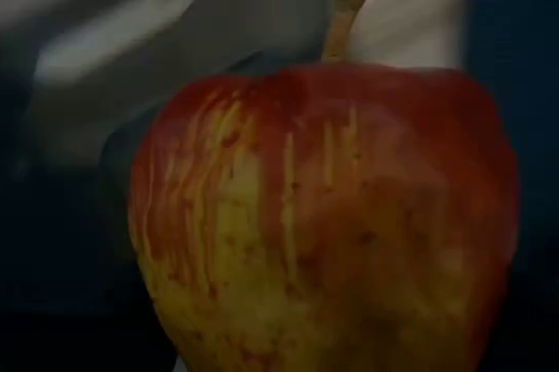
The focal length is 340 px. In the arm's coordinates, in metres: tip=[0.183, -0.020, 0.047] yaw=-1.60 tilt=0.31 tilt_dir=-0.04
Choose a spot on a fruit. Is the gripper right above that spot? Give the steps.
Fruit: pixel (322, 206)
Spot straight below the gripper: (312, 247)
Offset right in the image ≈ -0.004 m
Offset up in the image ≈ 0.019 m
Image right, in the arm's axes = (cos(yaw), sin(yaw)) = (cos(-1.60), sin(-1.60)) = (-0.029, -1.000)
Image up, in the arm's axes = (-sin(yaw), cos(yaw)) = (1.000, -0.029)
Move = offset right × image right + offset up × image up = -0.004 × (-0.029, -1.000) + 0.019 × (1.000, -0.029) = (0.019, 0.003) m
Goal = tip + move = (0.183, -0.020) + (0.019, 0.003) = (0.202, -0.017) m
Distance to move = √(0.019² + 0.003²) = 0.019 m
Lined up (within 0.02 m)? 0.019 < 0.02, so yes
